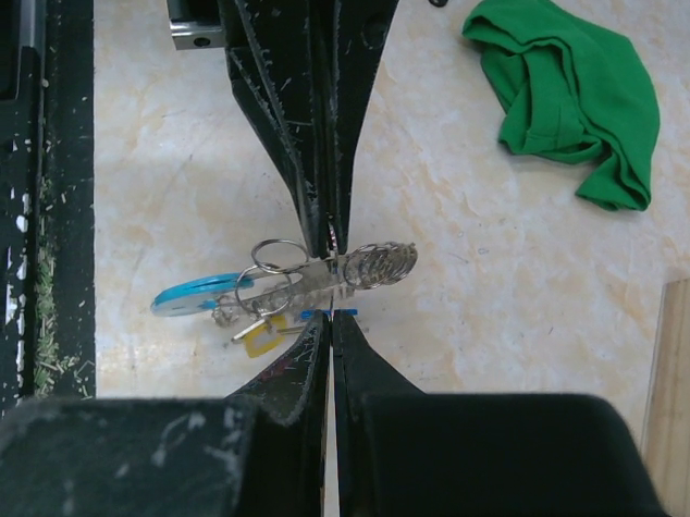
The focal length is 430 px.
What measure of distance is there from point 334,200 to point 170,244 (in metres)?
0.211

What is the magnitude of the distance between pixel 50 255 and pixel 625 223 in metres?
0.511

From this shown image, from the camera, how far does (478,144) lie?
408 mm

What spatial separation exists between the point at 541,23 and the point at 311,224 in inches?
15.05

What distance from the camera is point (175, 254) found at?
1.036ft

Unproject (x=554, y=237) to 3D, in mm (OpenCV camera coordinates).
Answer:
(197, -19, 399)

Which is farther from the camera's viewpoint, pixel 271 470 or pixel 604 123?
pixel 604 123

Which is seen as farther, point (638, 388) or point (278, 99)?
point (638, 388)

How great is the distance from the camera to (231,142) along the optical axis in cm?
35.0

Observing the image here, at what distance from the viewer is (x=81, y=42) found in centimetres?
35.3

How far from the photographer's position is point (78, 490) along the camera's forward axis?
0.029 m

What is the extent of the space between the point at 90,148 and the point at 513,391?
1.288 ft

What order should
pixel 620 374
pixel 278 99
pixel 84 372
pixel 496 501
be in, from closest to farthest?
pixel 496 501 < pixel 278 99 < pixel 84 372 < pixel 620 374

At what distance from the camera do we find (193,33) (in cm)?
15.4

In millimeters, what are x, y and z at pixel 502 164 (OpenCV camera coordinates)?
(151, -90, 408)

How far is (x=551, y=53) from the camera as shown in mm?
385

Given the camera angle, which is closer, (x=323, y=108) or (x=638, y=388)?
(x=323, y=108)

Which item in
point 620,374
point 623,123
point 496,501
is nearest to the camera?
point 496,501

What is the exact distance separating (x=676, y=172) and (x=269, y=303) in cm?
50.1

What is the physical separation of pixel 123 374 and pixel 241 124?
0.698 ft

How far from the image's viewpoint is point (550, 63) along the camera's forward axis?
0.385m

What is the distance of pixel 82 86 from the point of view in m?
0.345

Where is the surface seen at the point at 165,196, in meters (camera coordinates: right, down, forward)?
(-0.137, -0.047, 0.326)
